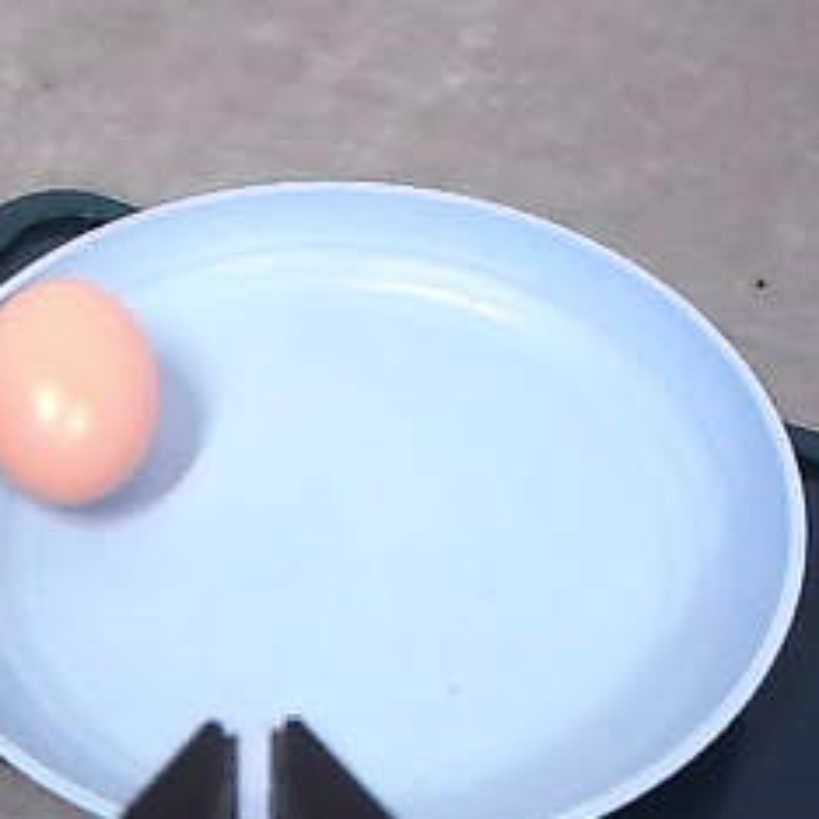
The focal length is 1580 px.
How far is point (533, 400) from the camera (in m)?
0.384
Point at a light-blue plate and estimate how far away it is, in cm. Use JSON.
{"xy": [463, 512], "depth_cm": 36.4}
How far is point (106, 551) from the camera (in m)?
0.355
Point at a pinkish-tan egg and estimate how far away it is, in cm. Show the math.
Location: (64, 383)
Endpoints: (66, 281), (66, 505)
Span in pixels = 505 - 281 = 224 px
Physical span: about 5.1 cm
Depth = focal length * physical span / span in pixels = 1580 * 5.1 / 224 = 36.0 cm
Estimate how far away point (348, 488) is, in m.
0.370
